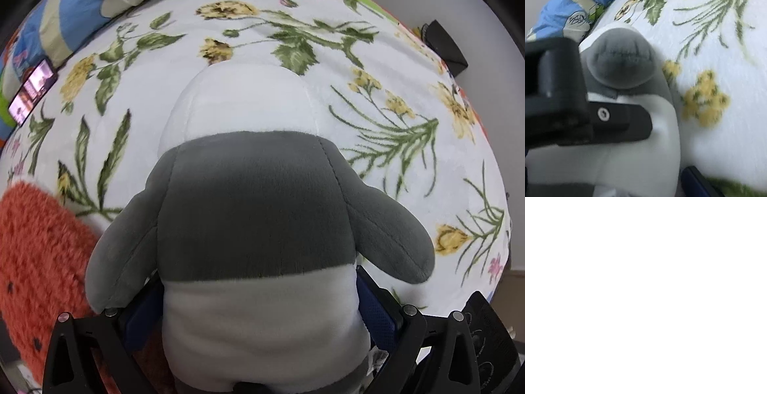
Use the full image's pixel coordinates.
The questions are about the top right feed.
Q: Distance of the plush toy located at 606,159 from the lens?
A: Around 8.0 cm.
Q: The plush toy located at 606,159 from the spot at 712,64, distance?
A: Best guess: 9.9 cm.
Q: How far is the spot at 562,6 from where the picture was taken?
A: Roughly 43.0 cm.
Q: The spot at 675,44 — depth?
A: About 17.1 cm.
